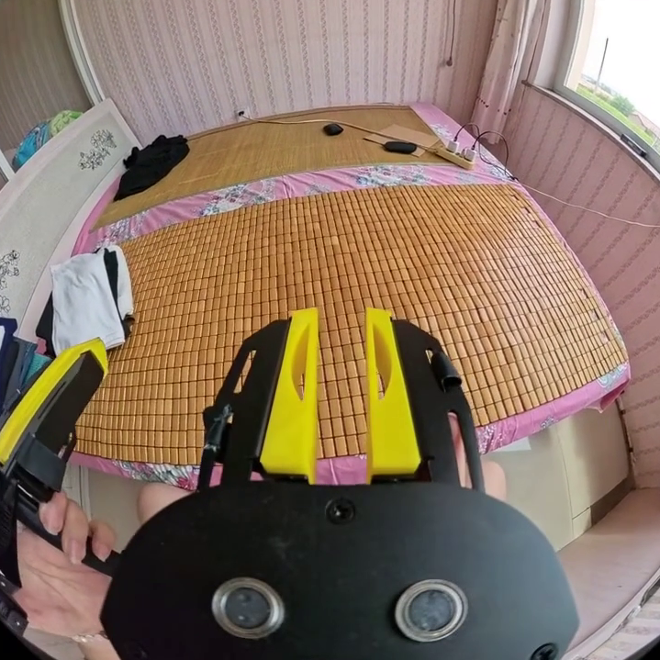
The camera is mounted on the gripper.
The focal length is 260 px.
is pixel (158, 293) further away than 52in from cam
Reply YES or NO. NO.
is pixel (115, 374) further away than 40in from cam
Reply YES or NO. NO.
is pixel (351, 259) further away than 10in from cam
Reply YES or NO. YES.
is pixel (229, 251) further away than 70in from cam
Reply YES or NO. NO.
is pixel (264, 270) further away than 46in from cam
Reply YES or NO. NO.
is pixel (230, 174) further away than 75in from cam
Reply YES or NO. NO.
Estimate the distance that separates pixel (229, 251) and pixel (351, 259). 15.5in.
